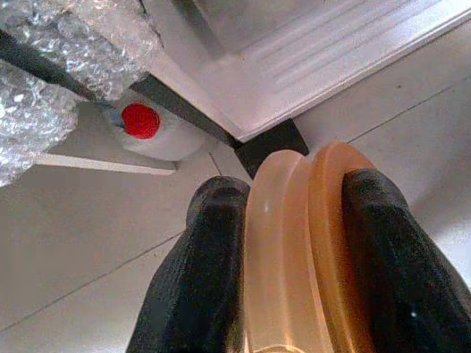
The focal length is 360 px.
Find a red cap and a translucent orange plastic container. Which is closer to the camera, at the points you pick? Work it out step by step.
Red cap: pixel (145, 123), depth ~ 43.0 cm
Translucent orange plastic container: pixel (306, 272), depth ~ 7.1 cm
Compare the depths: 7.1 < 43.0
Closer: translucent orange plastic container
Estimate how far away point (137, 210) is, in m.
0.675
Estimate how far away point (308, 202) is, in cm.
8.0
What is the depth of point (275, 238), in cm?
7.6
